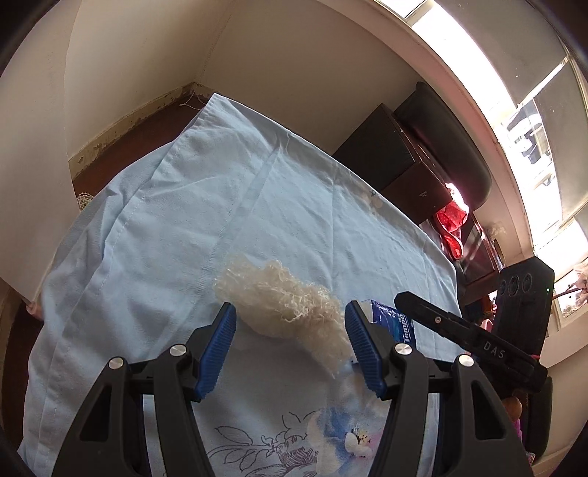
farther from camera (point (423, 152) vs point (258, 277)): Point (423, 152)
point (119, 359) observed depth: 6.1cm
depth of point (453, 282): 37.3cm
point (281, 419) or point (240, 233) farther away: Point (240, 233)
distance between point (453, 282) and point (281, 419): 42.3cm
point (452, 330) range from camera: 12.9cm
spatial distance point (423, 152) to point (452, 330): 76.6cm
